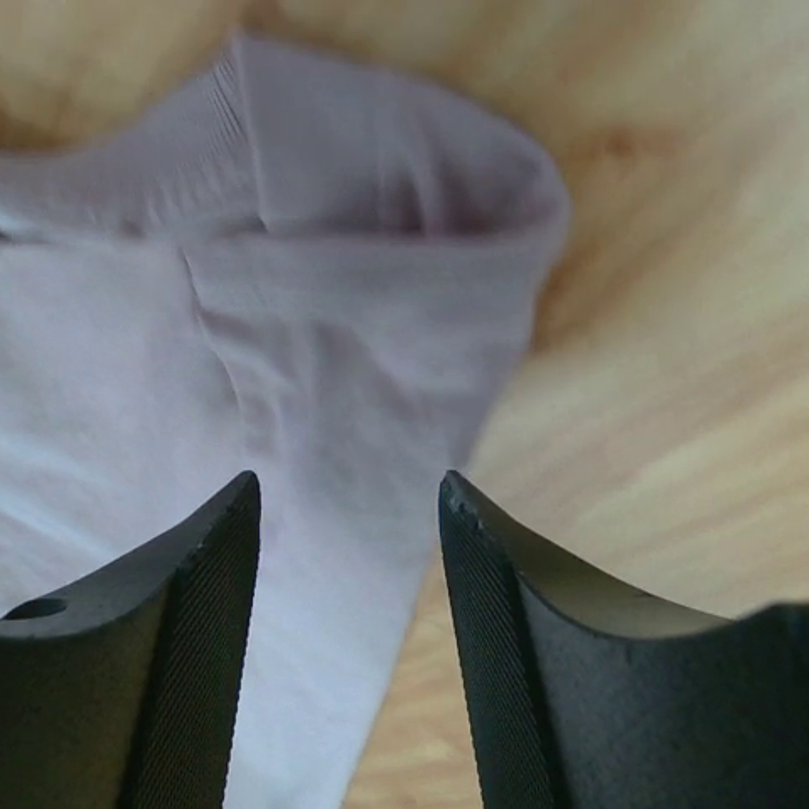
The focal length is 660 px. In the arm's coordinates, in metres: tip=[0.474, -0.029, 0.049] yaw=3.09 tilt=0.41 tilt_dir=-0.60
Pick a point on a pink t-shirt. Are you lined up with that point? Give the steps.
Pink t-shirt: at (278, 282)
Going straight down, the gripper lands at: (383, 428)
Error right in the image ≈ -0.025 m
Error up in the image ≈ 0.038 m
Image right, in the arm's axes = (cos(yaw), sin(yaw)) = (cos(3.09), sin(3.09)) = (-0.999, 0.052)
Image up, in the arm's axes = (-sin(yaw), cos(yaw)) = (-0.052, -0.999)
Move = error right × image right + error up × image up = -0.025 × (-0.999, 0.052) + 0.038 × (-0.052, -0.999) = (0.023, -0.039) m
Goal = tip + move = (0.474, -0.029) + (0.023, -0.039) = (0.497, -0.068) m
Distance to move = √(0.023² + (-0.039)²) = 0.045 m
Lined up (within 0.02 m)? 0.045 ≥ 0.02, so no
